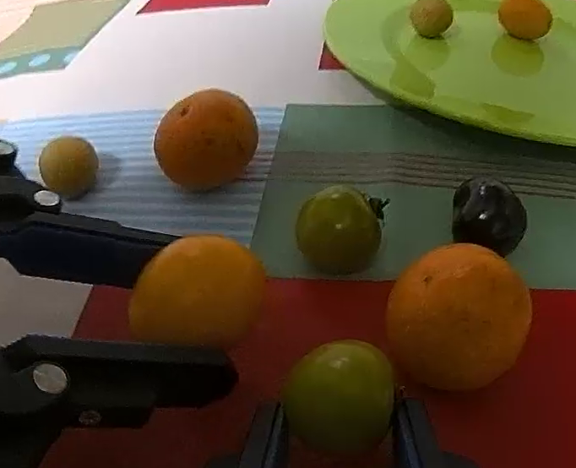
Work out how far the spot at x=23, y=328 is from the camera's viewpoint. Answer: Around 0.166 metres.
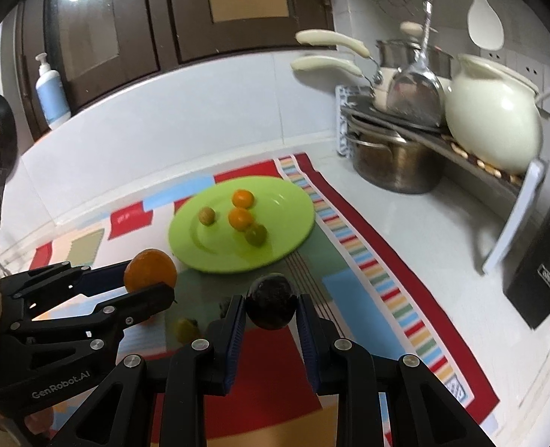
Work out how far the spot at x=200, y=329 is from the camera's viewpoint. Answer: Around 0.215 metres.
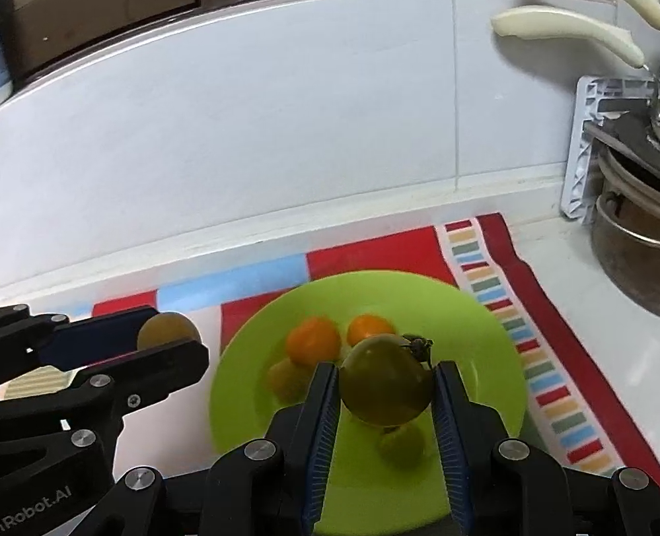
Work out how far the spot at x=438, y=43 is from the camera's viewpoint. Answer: Around 0.294 metres.
